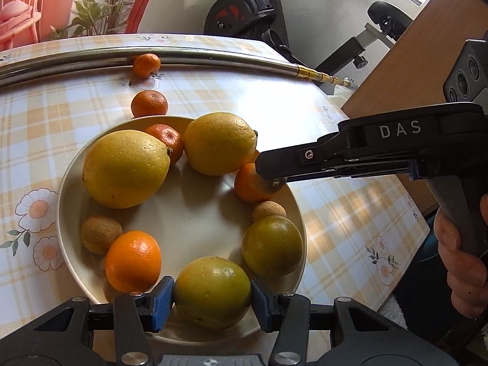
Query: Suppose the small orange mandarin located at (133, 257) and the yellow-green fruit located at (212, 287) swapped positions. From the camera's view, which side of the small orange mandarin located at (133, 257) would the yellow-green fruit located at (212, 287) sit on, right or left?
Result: left
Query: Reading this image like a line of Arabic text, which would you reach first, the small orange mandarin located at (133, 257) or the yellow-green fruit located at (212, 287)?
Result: the yellow-green fruit
